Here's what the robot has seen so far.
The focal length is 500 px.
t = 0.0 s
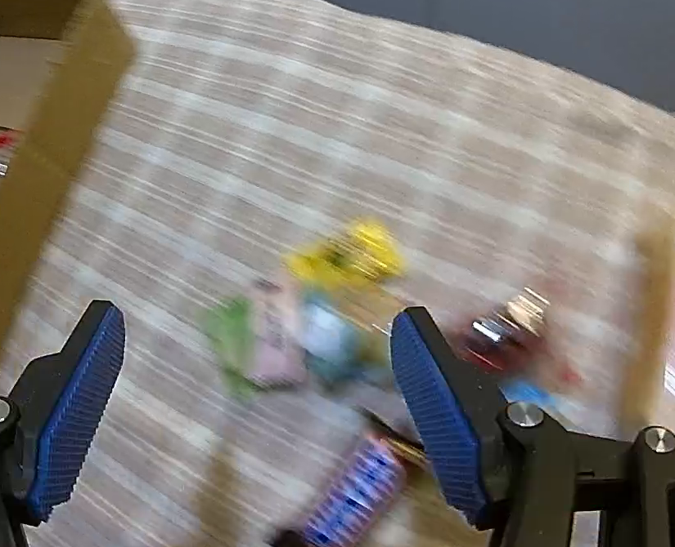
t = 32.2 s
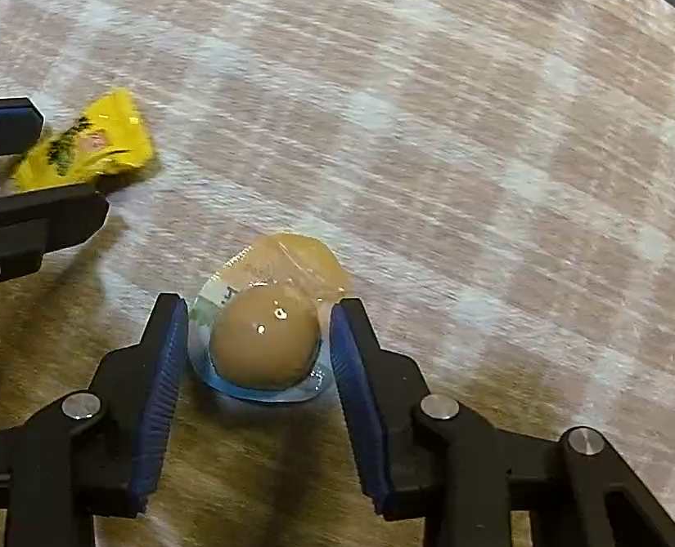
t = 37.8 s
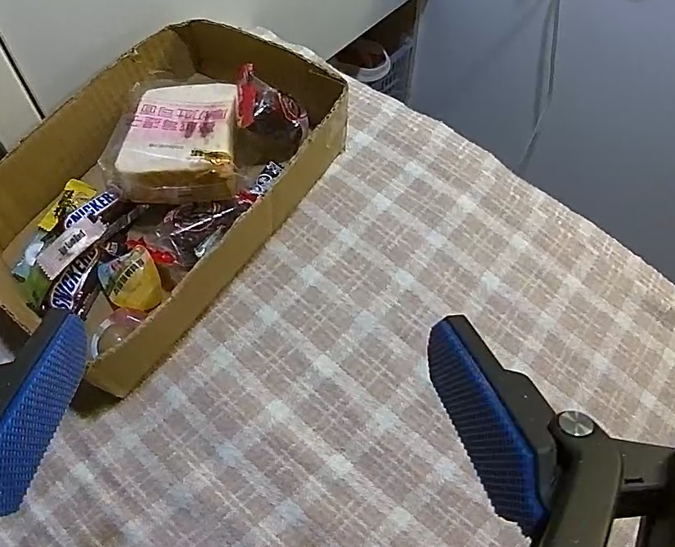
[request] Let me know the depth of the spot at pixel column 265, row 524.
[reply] 25.5 cm
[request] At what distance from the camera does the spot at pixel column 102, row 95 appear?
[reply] 33.5 cm
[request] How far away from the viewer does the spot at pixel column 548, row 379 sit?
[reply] 29.9 cm
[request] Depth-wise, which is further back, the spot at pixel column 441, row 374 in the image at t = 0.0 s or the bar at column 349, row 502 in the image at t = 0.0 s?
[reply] the bar at column 349, row 502 in the image at t = 0.0 s
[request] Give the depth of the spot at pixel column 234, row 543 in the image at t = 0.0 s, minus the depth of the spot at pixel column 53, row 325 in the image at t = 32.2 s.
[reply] 7.1 cm
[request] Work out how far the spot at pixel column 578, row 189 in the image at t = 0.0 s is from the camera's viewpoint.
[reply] 22.9 cm
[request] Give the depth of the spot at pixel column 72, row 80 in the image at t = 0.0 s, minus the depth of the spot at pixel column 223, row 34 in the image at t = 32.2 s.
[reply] 8.6 cm
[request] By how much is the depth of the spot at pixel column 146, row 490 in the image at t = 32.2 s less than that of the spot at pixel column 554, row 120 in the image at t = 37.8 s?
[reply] 67.5 cm
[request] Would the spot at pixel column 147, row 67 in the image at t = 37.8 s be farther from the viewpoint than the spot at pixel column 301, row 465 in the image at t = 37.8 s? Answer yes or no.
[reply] yes
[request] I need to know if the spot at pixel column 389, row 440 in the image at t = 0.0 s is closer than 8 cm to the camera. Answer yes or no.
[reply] no
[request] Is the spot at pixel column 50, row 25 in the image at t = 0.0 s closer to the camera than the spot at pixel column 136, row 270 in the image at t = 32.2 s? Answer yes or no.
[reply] no
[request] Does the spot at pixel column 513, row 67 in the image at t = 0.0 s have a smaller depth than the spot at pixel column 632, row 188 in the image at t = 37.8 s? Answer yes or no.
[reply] yes
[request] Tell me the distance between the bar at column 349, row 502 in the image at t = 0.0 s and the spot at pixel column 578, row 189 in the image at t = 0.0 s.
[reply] 17.7 cm
